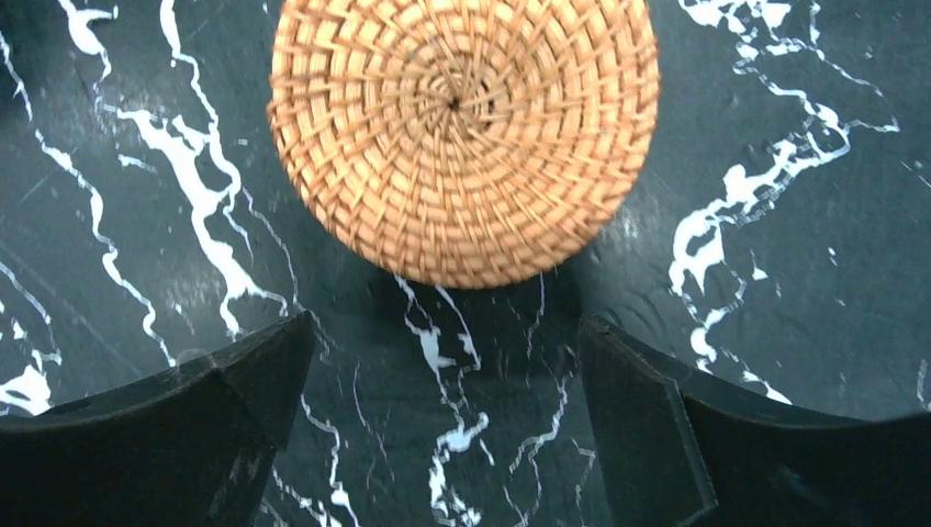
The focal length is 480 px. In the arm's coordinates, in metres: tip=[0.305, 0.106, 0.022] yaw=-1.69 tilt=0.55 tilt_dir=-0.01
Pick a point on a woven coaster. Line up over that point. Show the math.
Woven coaster: at (463, 109)
Where the gripper would land: (444, 310)
Error right in the image ≈ 0.008 m
Error up in the image ≈ 0.063 m
Image right, in the arm's axes = (cos(yaw), sin(yaw)) = (cos(-1.69), sin(-1.69)) = (-0.119, -0.993)
Image up, in the arm's axes = (-sin(yaw), cos(yaw)) = (0.993, -0.119)
Move = error right × image right + error up × image up = 0.008 × (-0.119, -0.993) + 0.063 × (0.993, -0.119) = (0.062, -0.015) m
Target = tip + move = (0.305, 0.106) + (0.062, -0.015) = (0.367, 0.091) m
Distance to move = √(0.062² + (-0.015)²) = 0.064 m
Lined up already (within 0.02 m)? 0.064 ≥ 0.02, so no
